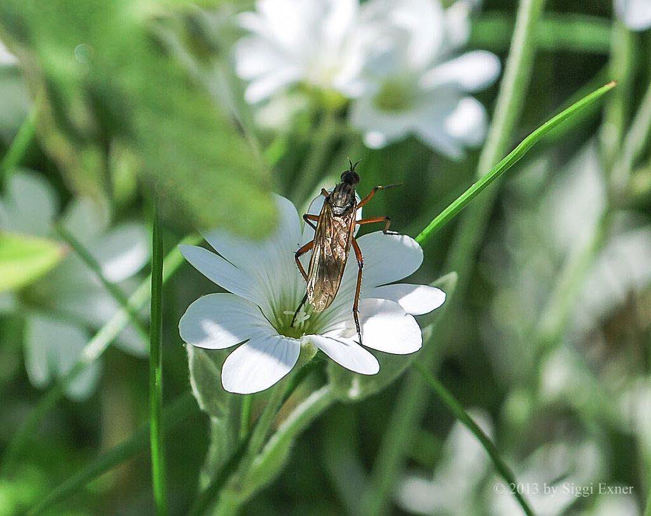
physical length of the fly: 1.0 cm
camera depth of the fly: 7.6 cm
